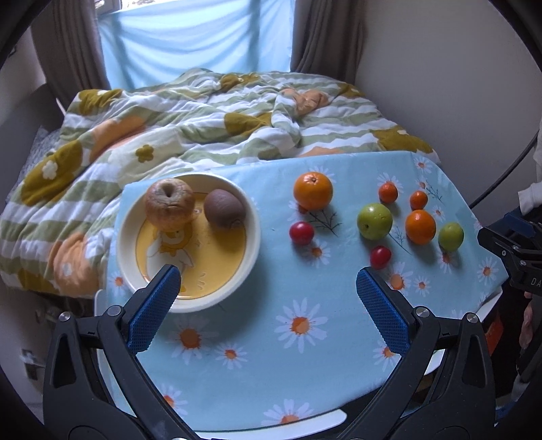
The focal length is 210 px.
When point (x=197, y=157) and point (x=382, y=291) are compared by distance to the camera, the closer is point (x=382, y=291).
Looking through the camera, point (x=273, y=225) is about 297 millimetres away.
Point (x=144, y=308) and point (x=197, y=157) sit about 603 millimetres from each other.
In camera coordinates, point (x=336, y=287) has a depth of 248 millimetres.
